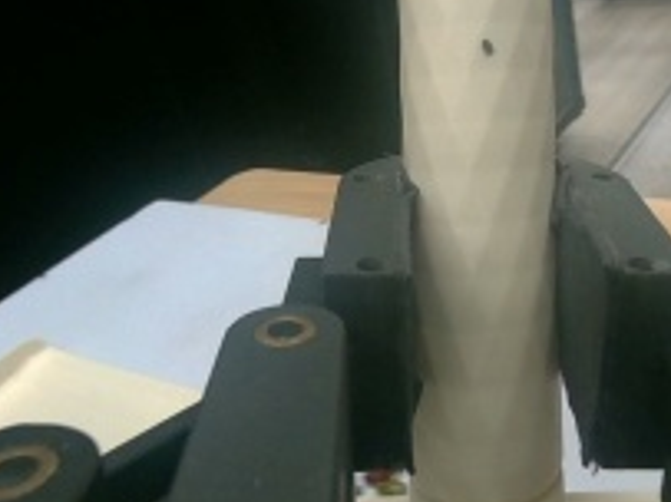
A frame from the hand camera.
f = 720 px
depth of the small brush at (477,163)
In cm, please. Number only.
=> 9.0
How far does the camera sit from the spot at pixel (335,361), in cm? Number only.
=> 6.7
Along the viewing direction, how far away is the spot at pixel (616,34), in cm? Number only.
=> 287.7
Relative to the spot at pixel (242,265), how far back does the spot at pixel (662,143) sit, in cm? Number only.
=> 143.8
How far back from the lens is the spot at pixel (500,117), in cm? Number only.
=> 8.9
From the camera, how far is the spot at pixel (431,44), in cm? Number only.
=> 9.2
Distance of the spot at pixel (573,203) from the lens, in cm? Number only.
=> 8.9
Any idea how far the spot at pixel (616,34) is from the small brush at (477,163), in cm? Number only.
=> 315.3
